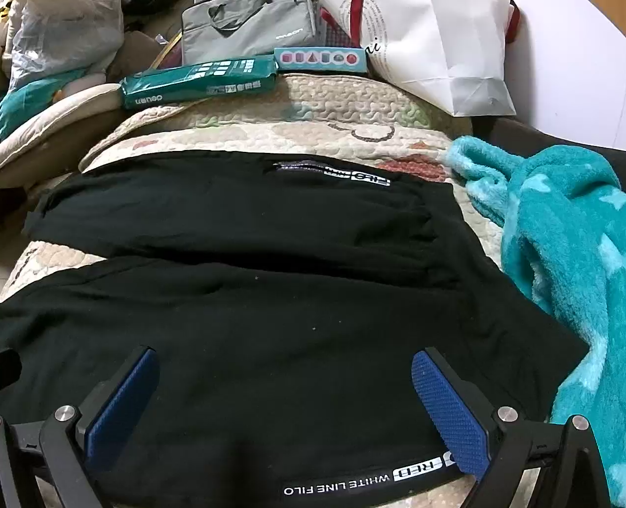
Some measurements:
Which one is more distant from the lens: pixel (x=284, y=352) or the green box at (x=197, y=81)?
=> the green box at (x=197, y=81)
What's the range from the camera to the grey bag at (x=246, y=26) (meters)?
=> roughly 0.617 m
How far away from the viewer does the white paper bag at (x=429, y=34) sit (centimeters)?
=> roughly 41.6 cm
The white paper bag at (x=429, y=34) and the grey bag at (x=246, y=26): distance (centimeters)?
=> roughly 47.4 cm
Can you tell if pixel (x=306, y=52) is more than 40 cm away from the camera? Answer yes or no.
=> yes
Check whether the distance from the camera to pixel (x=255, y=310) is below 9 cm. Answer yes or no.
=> no
